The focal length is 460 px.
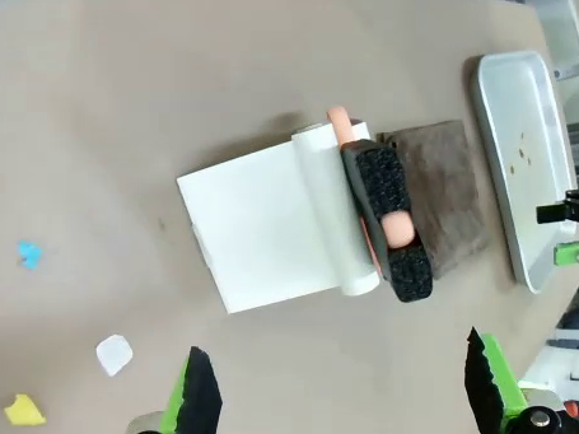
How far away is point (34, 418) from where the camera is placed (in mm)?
232

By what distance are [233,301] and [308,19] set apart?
25.7 centimetres

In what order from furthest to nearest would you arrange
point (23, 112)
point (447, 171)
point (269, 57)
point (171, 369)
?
1. point (447, 171)
2. point (269, 57)
3. point (171, 369)
4. point (23, 112)

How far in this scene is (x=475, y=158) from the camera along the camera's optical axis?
22.59 inches

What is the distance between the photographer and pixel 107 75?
28.0 centimetres

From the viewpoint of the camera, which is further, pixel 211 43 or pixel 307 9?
pixel 307 9

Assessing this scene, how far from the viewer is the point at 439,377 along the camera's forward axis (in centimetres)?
48.7

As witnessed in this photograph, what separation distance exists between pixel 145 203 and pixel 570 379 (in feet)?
2.978

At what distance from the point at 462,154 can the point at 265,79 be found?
0.294 metres

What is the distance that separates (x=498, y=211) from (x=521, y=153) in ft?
0.467

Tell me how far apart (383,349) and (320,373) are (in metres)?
0.085

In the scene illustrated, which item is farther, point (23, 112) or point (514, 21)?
point (514, 21)

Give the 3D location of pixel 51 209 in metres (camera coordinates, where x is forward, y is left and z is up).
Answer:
(0.255, 0.145, 0.006)

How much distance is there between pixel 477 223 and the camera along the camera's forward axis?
1.757 ft

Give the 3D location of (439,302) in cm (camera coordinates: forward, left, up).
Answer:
(49.4, -16.9, -9.7)

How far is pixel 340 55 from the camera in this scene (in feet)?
1.377

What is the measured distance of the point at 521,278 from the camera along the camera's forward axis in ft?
2.017

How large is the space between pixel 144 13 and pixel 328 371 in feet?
1.058

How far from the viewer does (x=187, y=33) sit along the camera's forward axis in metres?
0.319

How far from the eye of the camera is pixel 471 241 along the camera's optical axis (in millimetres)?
520

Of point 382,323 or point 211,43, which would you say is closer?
point 211,43

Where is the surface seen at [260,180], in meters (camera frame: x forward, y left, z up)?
(0.297, 0.019, 0.024)

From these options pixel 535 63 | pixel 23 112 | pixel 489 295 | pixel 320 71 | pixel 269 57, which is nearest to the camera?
pixel 23 112
